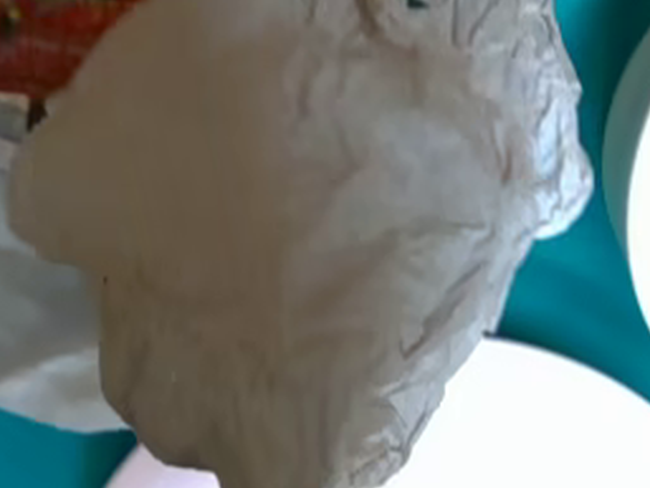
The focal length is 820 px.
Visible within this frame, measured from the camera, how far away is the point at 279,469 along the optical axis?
8.2cm

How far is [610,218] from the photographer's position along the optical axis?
20.7 cm

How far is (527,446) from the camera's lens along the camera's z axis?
0.736 feet

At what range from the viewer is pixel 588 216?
21.3 cm

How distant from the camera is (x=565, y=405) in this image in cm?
21.4

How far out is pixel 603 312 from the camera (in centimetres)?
22.2

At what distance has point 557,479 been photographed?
0.755ft

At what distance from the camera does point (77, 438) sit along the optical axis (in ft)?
0.76

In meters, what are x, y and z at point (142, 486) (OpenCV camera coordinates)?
(-0.048, 0.064, 0.217)

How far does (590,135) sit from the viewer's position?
0.20m
